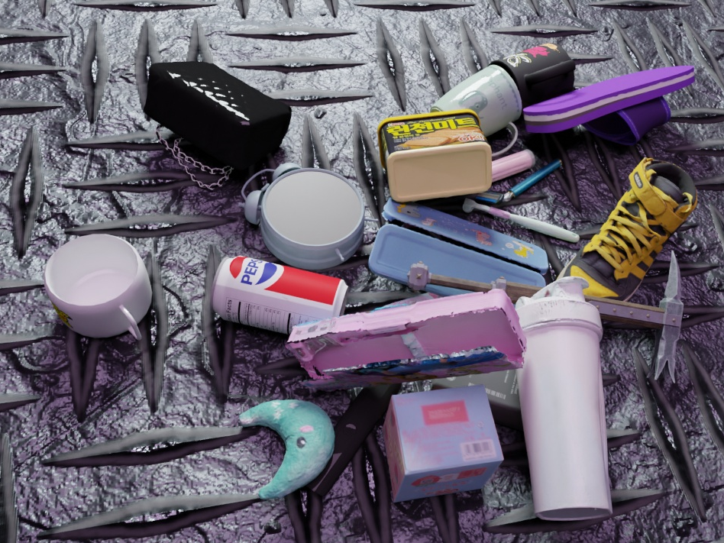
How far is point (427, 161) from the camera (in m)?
0.823
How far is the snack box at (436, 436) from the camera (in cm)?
67.5
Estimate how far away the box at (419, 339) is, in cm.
66.2
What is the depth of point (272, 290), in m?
0.711
